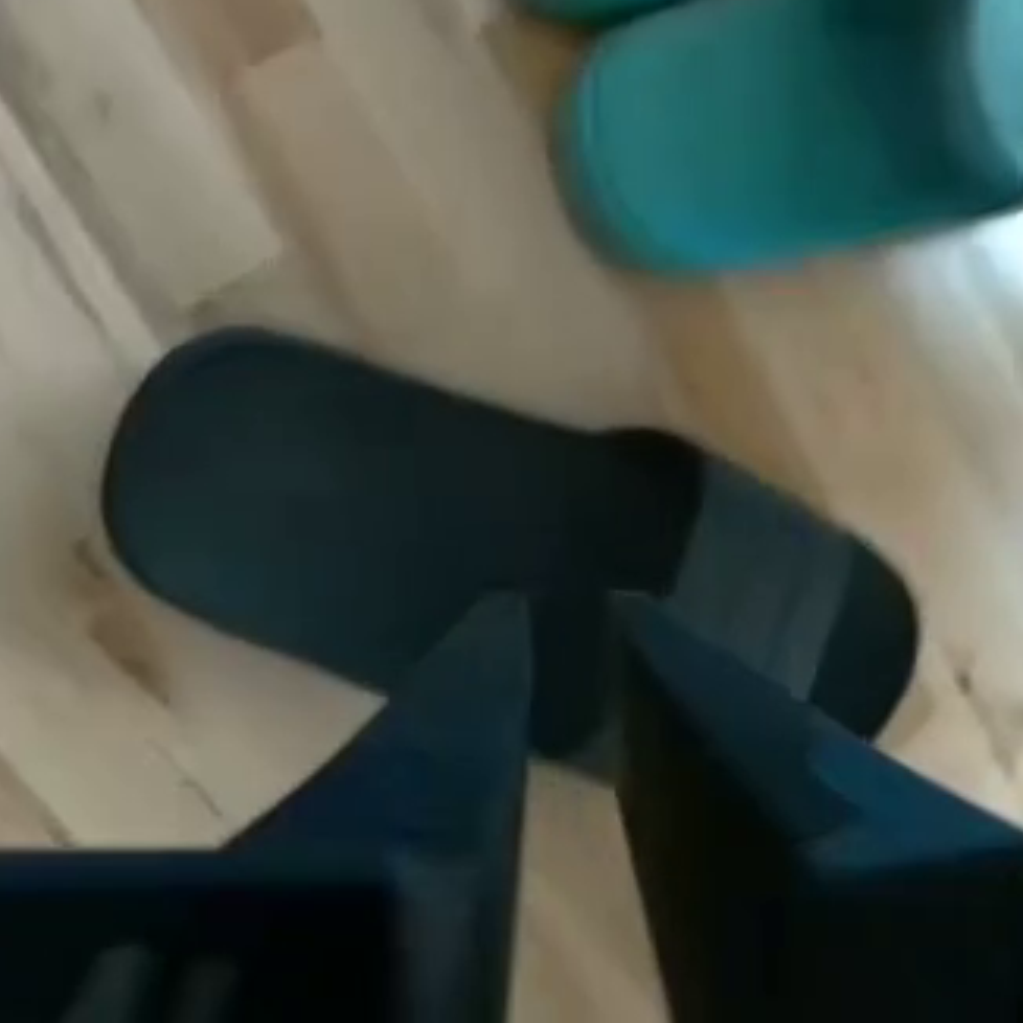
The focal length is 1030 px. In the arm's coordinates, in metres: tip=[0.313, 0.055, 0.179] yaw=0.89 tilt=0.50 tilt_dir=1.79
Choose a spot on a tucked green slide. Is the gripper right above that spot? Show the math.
Tucked green slide: pixel (864, 101)
Spot straight below the gripper: (315, 544)
Error right in the picture: about 0.178 m
Error up in the picture: about 0.143 m
Picture right, in the arm's axes = (cos(yaw), sin(yaw)) = (cos(0.89), sin(0.89)) = (0.629, 0.777)
Picture up, in the arm's axes = (-sin(yaw), cos(yaw)) = (-0.777, 0.629)
Move = error right * picture right + error up * picture up = 0.178 * (0.629, 0.777) + 0.143 * (-0.777, 0.629) = (0.001, 0.228) m
Goal = tip + move = (0.313, 0.055) + (0.001, 0.228) = (0.314, 0.283) m
Distance to move = sqrt(0.001^2 + 0.228^2) = 0.228 m
Lined up (within 0.02 m)? 0.228 >= 0.02, so no
